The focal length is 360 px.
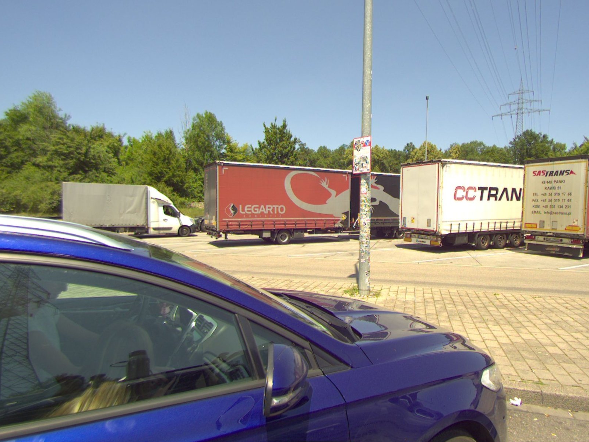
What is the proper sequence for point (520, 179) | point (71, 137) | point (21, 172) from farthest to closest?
point (71, 137)
point (21, 172)
point (520, 179)

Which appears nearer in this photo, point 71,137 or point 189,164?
point 71,137

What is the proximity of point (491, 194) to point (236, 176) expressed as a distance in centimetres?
1249

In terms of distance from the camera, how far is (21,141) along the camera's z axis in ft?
155

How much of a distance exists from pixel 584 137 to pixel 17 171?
60.4 metres

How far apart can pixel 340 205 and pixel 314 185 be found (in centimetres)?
199

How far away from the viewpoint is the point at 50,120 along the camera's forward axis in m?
47.8

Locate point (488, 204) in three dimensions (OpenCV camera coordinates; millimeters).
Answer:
(9422, -771, 17007)

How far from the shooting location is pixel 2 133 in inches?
1654

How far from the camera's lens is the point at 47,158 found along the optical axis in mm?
37685

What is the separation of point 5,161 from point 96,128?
9614 mm

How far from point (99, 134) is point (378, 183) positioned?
38491 millimetres

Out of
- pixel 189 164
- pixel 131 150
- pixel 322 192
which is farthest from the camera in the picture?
pixel 189 164

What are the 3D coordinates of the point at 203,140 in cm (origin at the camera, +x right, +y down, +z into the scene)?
(-1008, -862, 4108)

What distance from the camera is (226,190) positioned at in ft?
58.2

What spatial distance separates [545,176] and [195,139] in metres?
35.4

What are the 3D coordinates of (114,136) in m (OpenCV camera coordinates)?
(-21.75, -9.86, 45.60)

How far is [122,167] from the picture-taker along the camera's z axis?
137ft

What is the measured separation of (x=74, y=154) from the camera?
37.3 metres

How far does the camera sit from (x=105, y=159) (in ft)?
137

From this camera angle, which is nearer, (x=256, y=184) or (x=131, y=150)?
(x=256, y=184)

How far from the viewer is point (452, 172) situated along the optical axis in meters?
15.7

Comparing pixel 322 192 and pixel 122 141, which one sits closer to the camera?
pixel 322 192
